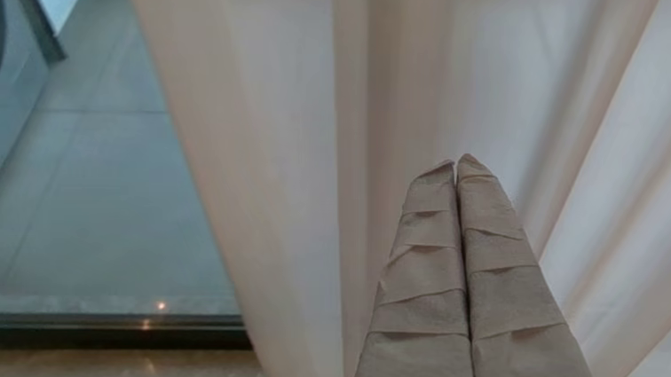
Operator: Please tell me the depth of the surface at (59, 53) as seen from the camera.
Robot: 63.2 in
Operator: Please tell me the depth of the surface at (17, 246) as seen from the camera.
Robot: 51.6 in
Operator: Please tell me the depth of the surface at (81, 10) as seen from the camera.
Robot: 66.6 in
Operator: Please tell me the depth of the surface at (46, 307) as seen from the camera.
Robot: 47.8 in
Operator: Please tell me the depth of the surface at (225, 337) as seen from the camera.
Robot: 44.1 in
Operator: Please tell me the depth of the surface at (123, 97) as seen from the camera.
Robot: 60.7 in
